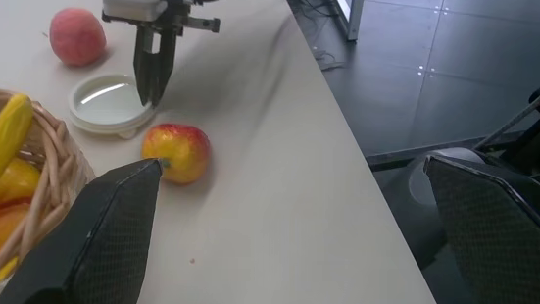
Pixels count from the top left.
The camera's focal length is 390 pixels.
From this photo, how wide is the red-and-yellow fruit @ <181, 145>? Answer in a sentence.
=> Side to side, the width of the red-and-yellow fruit @ <181, 145> is about 54 mm.
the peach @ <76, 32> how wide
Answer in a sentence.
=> The true width of the peach @ <76, 32> is 60 mm.
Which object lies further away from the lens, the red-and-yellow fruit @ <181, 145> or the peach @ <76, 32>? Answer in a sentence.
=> Looking at the red-and-yellow fruit @ <181, 145> and the peach @ <76, 32>, the one further back is the peach.
